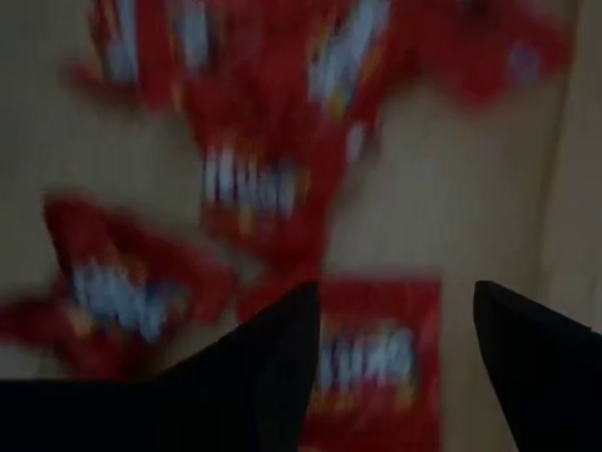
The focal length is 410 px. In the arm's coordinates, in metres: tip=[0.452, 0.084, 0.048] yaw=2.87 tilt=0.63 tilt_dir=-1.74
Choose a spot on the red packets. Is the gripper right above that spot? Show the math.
Red packets: pixel (378, 345)
Going straight down, the gripper lands at: (399, 311)
Error right in the picture ≈ -0.008 m
Error up in the picture ≈ -0.013 m
Picture right, in the arm's axes = (cos(yaw), sin(yaw)) = (cos(2.87), sin(2.87)) = (-0.963, 0.268)
Picture up, in the arm's axes = (-sin(yaw), cos(yaw)) = (-0.268, -0.963)
Move = error right × picture right + error up × picture up = -0.008 × (-0.963, 0.268) + (-0.013) × (-0.268, -0.963) = (0.011, 0.010) m
Target = tip + move = (0.452, 0.084) + (0.011, 0.010) = (0.463, 0.094) m
Distance to move = √(0.011² + 0.010²) = 0.015 m
Lined up (within 0.02 m)? 0.015 < 0.02, so yes
